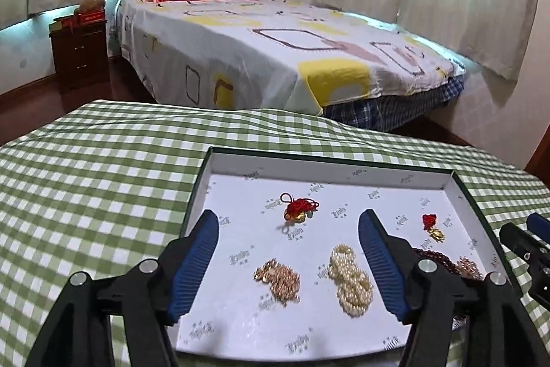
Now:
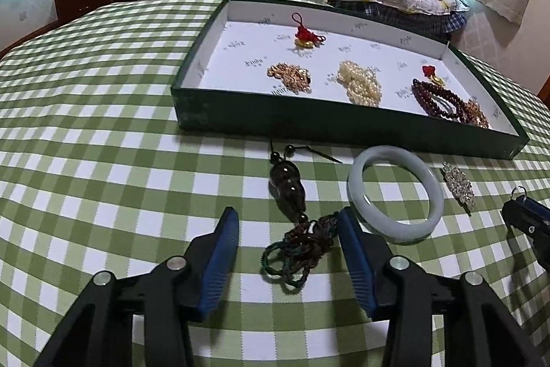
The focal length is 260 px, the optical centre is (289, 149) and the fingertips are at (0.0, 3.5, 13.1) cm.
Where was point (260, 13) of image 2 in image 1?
[247, 167]
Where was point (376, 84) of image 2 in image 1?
[367, 291]
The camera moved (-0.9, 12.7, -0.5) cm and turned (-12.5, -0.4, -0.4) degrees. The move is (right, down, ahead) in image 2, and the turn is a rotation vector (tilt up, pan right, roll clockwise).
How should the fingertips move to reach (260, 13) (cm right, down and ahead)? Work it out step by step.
In image 1: (247, 167)
Lens distortion: too large to triangulate
Depth by eye ≈ 29.4 cm
Right of the camera ≈ -3.7 cm
Down from the camera ≈ -17.1 cm
Offset = (right, down, depth) − fingertips = (-3.7, -17.1, 29.4) − (0.0, 3.5, 13.1) = (-3.7, -20.6, 16.3) cm
Would the fingertips close on that exact spot? no
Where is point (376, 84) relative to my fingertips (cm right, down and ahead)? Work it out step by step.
In image 1: (367, 291)
Lens distortion: too large to triangulate
Depth by eye ≈ 21.3 cm
Right of the camera ≈ 7.6 cm
Down from the camera ≈ -5.7 cm
Offset = (right, down, depth) − fingertips = (7.6, -5.7, 21.3) − (0.0, 3.5, 13.1) = (7.6, -9.2, 8.2) cm
Would the fingertips close on that exact spot? no
